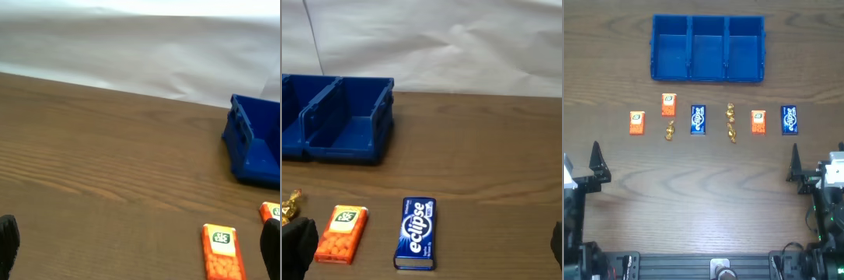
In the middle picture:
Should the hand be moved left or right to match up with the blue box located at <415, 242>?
left
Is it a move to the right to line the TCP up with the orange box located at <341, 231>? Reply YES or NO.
NO
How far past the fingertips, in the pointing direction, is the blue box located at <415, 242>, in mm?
about 100 mm
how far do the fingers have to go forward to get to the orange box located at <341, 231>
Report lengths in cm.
about 11.6 cm
